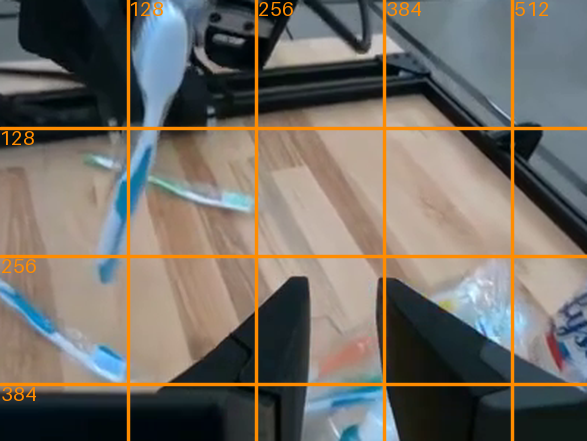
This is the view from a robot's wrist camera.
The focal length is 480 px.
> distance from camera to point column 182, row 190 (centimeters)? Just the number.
47.5
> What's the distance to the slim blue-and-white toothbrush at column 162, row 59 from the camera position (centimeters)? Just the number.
16.7
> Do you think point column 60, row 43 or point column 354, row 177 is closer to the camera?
point column 60, row 43
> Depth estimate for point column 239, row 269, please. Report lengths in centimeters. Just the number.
41.9
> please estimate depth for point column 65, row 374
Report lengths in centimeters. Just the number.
33.5
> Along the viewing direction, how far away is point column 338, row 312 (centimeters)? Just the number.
40.0
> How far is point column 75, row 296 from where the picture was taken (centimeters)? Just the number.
38.0
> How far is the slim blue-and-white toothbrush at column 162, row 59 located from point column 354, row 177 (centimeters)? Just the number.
37.6
